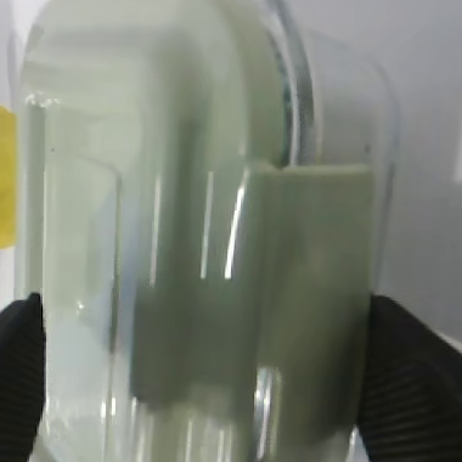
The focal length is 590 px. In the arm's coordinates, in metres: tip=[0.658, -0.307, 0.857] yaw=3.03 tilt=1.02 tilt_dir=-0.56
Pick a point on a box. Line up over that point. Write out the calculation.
Box: at (198, 243)
Spot straight below the gripper: (195, 332)
Gap right in the image ≈ 0.017 m
Gap up in the image ≈ 0.021 m
Image right, in the arm's axes = (cos(yaw), sin(yaw)) = (cos(3.03), sin(3.03)) = (-0.994, 0.111)
Image up, in the arm's axes = (-sin(yaw), cos(yaw)) = (-0.111, -0.994)
Move = gap right · image right + gap up · image up = 0.017 · (-0.994, 0.111) + 0.021 · (-0.111, -0.994) = (-0.019, -0.019) m
Target = tip + move = (0.658, -0.307) + (-0.019, -0.019) = (0.639, -0.326) m
Distance to move = √((-0.019)² + (-0.019)²) = 0.027 m
Already lined up (within 0.02 m)? 0.027 ≥ 0.02, so no
